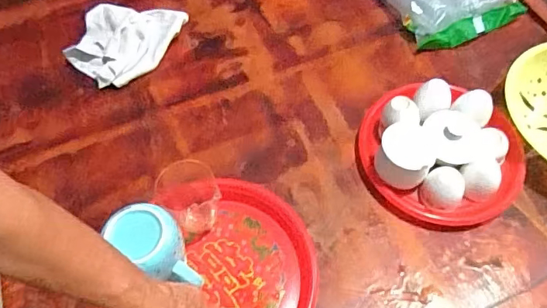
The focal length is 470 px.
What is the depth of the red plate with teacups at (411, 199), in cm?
65.6
